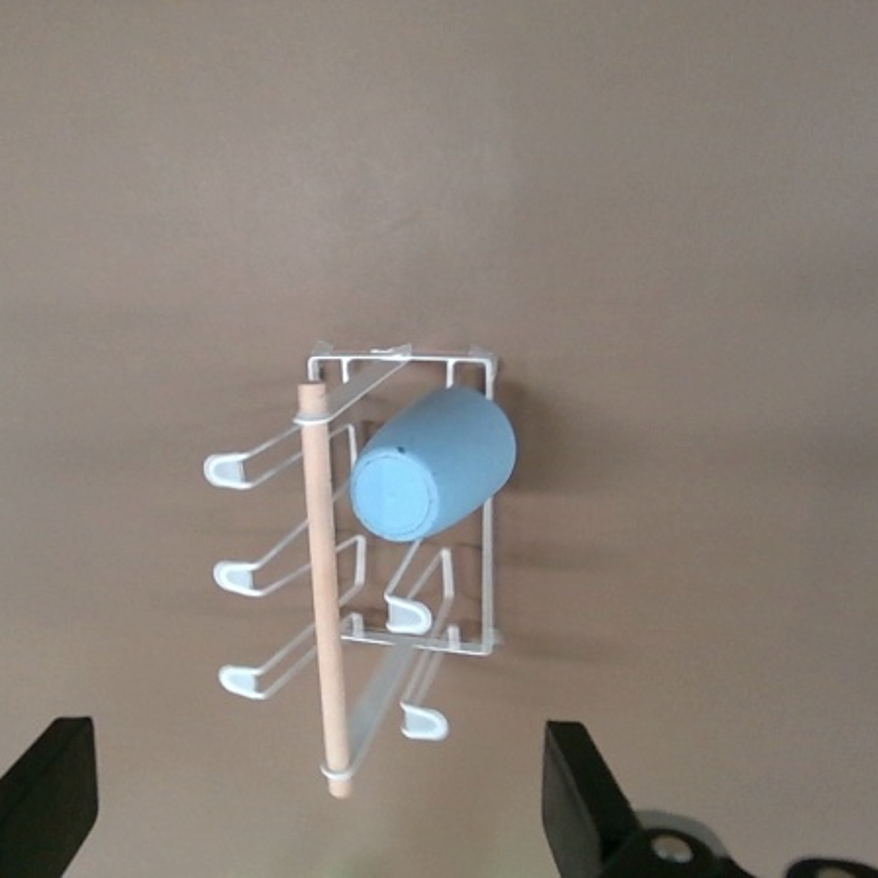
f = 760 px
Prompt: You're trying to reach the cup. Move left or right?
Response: right

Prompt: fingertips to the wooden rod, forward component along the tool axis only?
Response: 0.249 metres

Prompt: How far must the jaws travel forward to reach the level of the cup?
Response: 0.238 metres

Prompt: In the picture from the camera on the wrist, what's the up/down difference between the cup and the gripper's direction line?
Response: up 0.050 metres

